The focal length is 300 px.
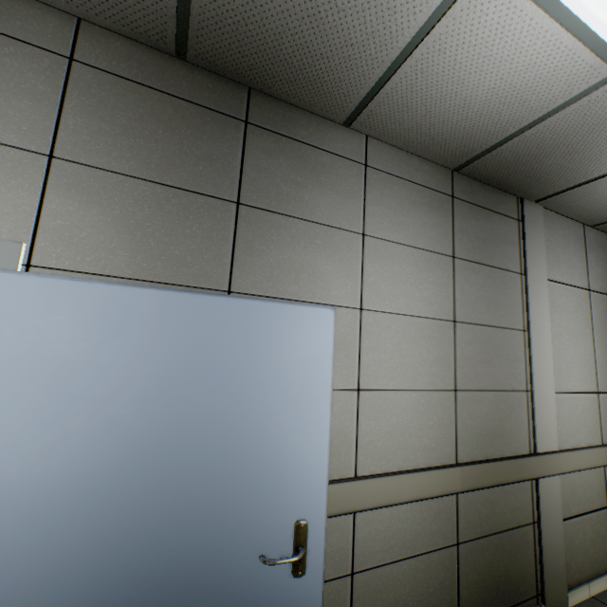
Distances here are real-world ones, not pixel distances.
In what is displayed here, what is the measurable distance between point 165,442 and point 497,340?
7.86 feet

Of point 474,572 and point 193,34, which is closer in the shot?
point 193,34

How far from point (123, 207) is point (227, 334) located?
766 millimetres

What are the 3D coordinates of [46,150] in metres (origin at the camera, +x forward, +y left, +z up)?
(1.31, 1.11, 0.66)

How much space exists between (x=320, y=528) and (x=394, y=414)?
2.57ft

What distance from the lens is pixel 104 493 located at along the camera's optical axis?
44.8 inches

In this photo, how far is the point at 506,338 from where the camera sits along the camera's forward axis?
2.43 meters

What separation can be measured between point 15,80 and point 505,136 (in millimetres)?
2637

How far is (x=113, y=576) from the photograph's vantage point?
1.12 meters

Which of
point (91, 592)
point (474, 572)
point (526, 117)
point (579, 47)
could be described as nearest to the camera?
point (91, 592)

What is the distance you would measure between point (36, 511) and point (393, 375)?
1760mm

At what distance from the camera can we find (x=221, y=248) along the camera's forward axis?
5.16 ft

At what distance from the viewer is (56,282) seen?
1.17 metres

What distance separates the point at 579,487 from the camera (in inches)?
103

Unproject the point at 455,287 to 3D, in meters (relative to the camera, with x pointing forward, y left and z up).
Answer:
(2.26, -1.13, 0.12)

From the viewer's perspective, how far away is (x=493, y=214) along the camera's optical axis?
2549 millimetres

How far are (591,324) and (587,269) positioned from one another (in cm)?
56

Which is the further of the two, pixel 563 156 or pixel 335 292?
pixel 563 156

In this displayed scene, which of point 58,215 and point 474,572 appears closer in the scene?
point 58,215

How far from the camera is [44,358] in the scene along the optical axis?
1.13 metres

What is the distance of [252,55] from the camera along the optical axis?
1.54 m

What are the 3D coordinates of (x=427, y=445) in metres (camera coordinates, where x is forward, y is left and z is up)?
(1.98, -0.81, -0.92)

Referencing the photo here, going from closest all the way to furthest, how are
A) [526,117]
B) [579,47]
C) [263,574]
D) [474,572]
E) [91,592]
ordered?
[91,592] < [263,574] < [579,47] < [526,117] < [474,572]
